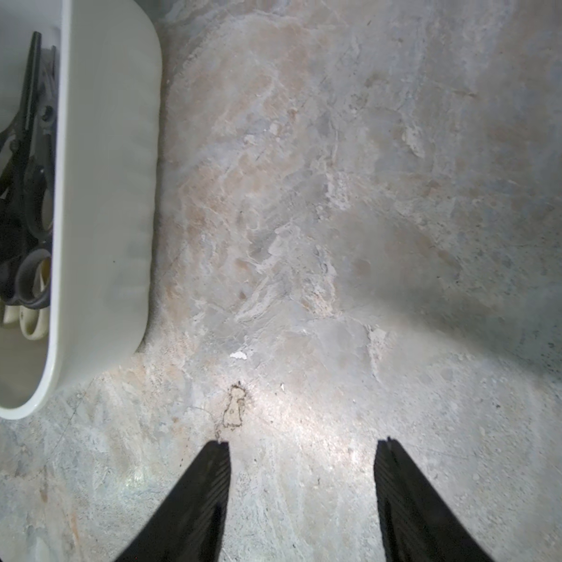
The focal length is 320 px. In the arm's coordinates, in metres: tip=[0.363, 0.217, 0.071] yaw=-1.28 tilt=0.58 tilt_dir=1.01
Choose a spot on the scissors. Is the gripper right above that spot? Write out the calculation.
Scissors: at (24, 184)
Spot straight below the gripper: (351, 381)
Error right in the image ≈ -0.206 m
Error up in the image ≈ 0.101 m
Image right, in the arm's axes = (cos(yaw), sin(yaw)) = (cos(-1.28), sin(-1.28)) = (0.287, -0.958)
Image up, in the arm's axes = (-sin(yaw), cos(yaw)) = (0.958, 0.287)
Move = error right × image right + error up × image up = -0.206 × (0.287, -0.958) + 0.101 × (0.958, 0.287) = (0.038, 0.226) m
New position = tip + move = (0.363, 0.217) + (0.038, 0.226) = (0.401, 0.443) m
Distance to move = √(0.038² + 0.226²) = 0.229 m
Lined up (within 0.02 m)? 0.229 ≥ 0.02, so no
